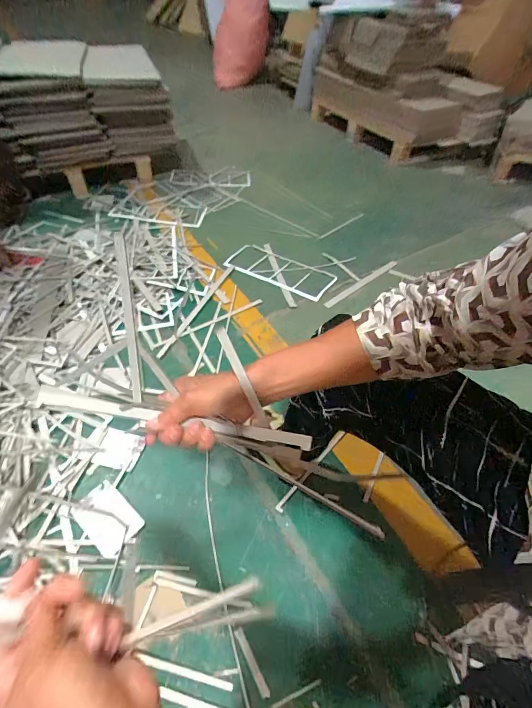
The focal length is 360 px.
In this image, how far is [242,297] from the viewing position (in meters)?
1.236

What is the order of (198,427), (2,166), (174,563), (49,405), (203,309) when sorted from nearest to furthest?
(198,427) → (174,563) → (49,405) → (203,309) → (2,166)

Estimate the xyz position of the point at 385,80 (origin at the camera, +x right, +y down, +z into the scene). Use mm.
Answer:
(627, -1430, 1873)

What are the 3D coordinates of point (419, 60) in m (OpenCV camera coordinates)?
(0.832, -1.590, 1.937)

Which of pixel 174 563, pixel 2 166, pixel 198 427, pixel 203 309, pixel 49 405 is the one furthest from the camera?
pixel 2 166

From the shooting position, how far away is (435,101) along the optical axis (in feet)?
6.185

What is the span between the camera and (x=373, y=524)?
29.66 inches

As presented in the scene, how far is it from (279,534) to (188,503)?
20.6 cm

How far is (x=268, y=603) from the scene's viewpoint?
0.671m

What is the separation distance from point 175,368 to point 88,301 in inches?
15.07

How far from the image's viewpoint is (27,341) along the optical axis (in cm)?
100.8

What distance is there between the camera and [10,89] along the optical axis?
1.238 m

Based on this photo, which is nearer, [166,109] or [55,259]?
[55,259]

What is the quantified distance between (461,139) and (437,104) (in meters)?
0.266

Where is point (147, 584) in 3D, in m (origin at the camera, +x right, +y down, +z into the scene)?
(-0.224, 0.435, 0.673)

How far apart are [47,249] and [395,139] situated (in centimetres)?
190.2

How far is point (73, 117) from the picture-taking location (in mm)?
1393

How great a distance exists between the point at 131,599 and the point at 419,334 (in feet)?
2.227

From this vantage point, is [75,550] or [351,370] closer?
[351,370]

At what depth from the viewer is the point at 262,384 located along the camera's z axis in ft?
1.237

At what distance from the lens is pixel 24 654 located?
20.7 centimetres

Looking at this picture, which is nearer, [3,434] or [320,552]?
[320,552]

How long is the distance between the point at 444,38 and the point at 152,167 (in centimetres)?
172.4
